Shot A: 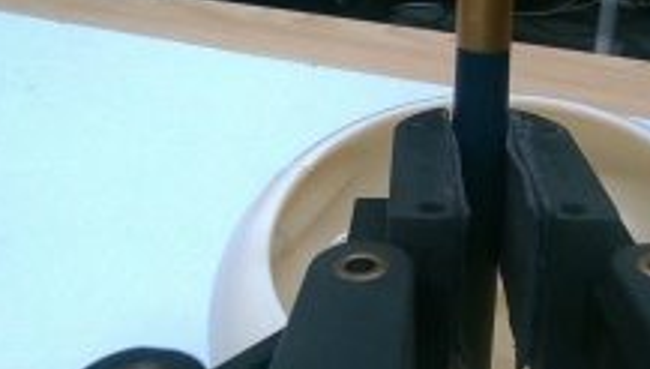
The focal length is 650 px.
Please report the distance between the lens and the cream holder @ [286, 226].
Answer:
123 millimetres.
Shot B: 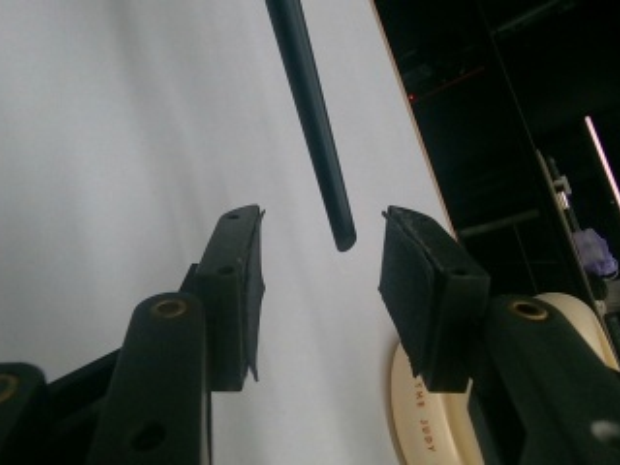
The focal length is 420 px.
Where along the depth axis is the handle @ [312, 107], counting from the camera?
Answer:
93 millimetres.
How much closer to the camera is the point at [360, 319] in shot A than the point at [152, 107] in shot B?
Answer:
92 millimetres.
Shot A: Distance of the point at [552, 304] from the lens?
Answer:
77 millimetres.
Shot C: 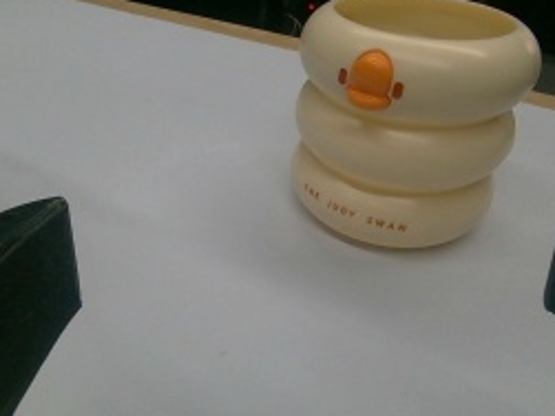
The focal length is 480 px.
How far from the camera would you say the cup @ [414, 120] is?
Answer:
187 millimetres.
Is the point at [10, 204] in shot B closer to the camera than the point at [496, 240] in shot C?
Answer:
Yes.
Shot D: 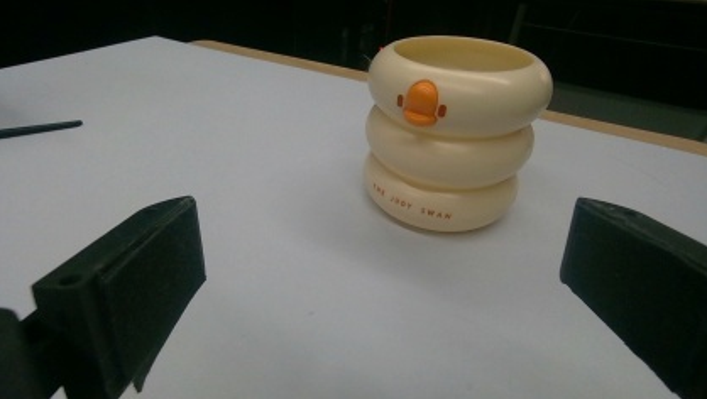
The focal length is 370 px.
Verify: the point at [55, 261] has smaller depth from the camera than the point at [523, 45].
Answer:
Yes.
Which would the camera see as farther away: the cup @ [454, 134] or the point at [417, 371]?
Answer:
The cup @ [454, 134].
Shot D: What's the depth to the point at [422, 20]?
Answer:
1762 millimetres.
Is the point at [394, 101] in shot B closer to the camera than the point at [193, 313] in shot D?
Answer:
No.
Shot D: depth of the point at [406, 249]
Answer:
220 millimetres.
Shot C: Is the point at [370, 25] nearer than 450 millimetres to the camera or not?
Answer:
Yes.
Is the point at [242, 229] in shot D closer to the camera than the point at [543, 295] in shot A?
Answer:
No.
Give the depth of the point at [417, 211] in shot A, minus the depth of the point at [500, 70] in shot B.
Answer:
-1008 millimetres.
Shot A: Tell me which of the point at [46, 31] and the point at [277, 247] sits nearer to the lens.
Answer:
The point at [277, 247].
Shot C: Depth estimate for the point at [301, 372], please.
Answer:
176 millimetres.
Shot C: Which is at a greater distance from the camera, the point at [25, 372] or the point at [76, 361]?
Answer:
The point at [76, 361].
